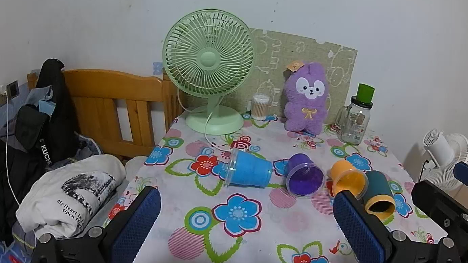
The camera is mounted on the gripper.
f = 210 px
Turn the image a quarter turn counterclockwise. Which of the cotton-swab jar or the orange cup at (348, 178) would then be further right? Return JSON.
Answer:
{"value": "the orange cup"}
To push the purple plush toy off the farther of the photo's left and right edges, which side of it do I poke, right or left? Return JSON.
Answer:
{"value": "right"}
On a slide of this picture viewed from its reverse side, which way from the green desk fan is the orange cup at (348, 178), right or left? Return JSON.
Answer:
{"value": "left"}
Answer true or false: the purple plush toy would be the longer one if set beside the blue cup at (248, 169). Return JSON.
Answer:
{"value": "true"}
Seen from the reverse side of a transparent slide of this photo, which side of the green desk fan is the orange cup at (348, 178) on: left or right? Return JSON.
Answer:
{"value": "left"}
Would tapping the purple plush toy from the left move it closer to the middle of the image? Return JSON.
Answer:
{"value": "no"}
